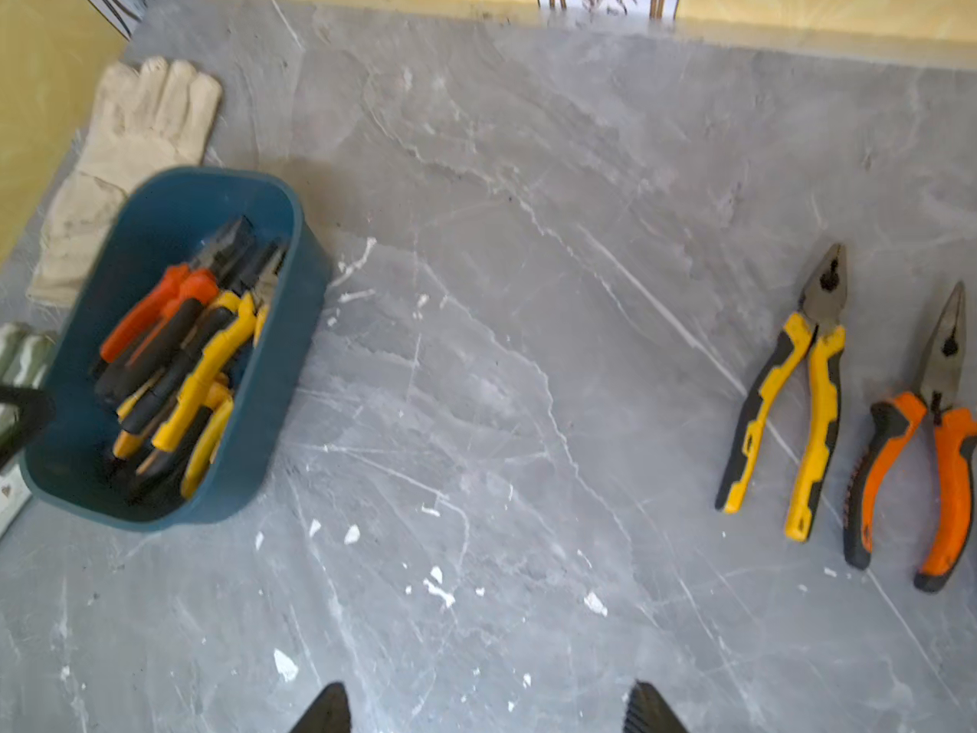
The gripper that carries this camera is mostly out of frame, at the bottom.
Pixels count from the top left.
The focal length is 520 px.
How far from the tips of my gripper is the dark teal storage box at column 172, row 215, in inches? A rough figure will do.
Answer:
Approx. 17 in.
